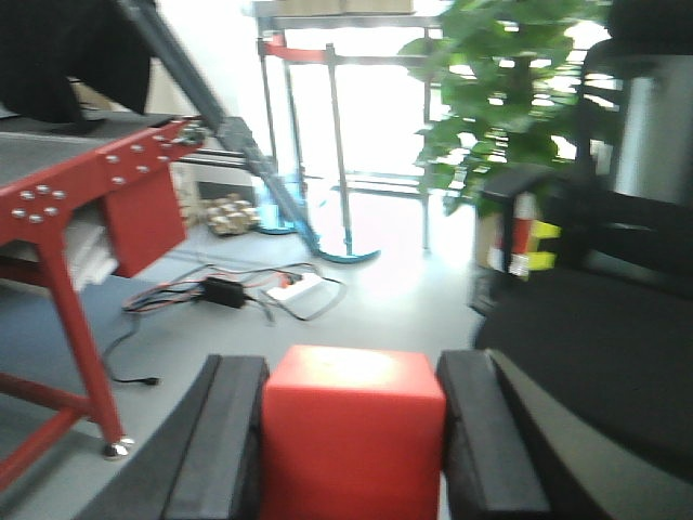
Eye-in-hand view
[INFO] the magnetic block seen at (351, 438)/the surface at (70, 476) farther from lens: The surface at (70, 476)
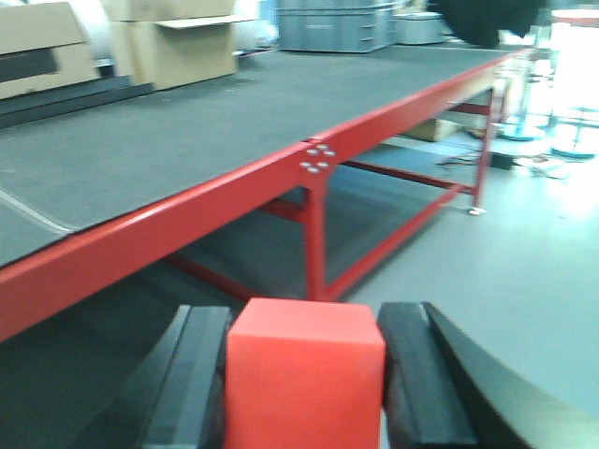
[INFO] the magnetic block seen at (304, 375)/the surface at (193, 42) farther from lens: The surface at (193, 42)
